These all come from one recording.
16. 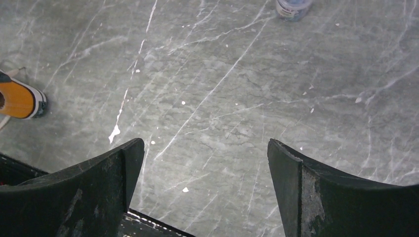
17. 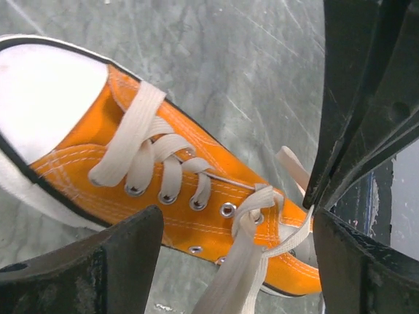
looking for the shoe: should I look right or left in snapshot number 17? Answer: left
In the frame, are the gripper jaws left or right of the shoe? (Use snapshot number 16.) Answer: right
